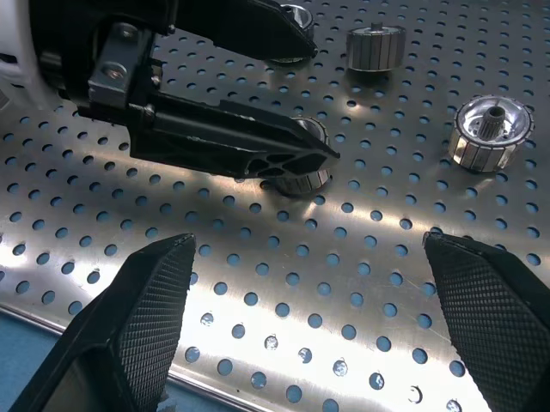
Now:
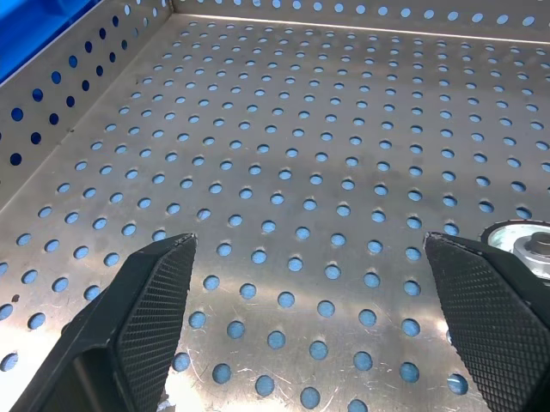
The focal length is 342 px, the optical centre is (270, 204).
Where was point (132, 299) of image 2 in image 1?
on the gripper
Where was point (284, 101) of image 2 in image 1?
out of view
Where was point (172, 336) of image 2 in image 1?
on the gripper
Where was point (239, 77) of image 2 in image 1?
out of view
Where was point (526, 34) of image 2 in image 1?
out of view
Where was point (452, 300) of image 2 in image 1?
on the gripper
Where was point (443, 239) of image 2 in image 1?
on the gripper
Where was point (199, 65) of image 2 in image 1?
out of view
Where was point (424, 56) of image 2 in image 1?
out of view
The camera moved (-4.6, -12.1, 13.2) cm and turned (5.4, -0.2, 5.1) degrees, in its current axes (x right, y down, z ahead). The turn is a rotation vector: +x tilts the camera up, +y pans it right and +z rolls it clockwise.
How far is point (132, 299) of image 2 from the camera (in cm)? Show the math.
Same point in image 1: it moves with the camera, so can't triangulate
Depth ≈ 6.6 cm
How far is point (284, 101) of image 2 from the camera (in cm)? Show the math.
Same point in image 1: out of view, so can't triangulate
Depth ≈ 22.9 cm
